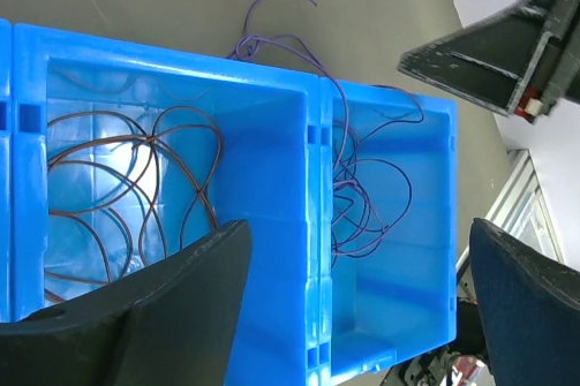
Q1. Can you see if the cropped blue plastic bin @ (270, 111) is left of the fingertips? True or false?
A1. true

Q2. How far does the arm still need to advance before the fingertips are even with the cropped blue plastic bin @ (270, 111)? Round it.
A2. Roughly 13 centimeters ahead of the tips.

